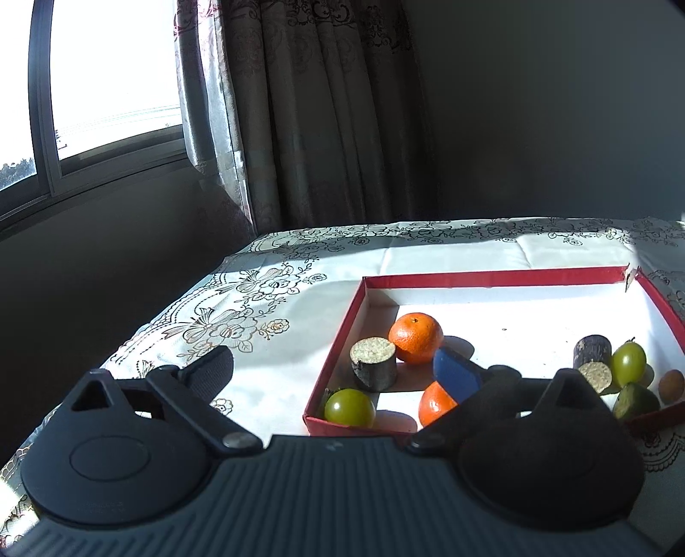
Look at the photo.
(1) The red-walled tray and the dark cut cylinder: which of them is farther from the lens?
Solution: the red-walled tray
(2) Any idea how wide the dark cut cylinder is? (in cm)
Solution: 3.2 cm
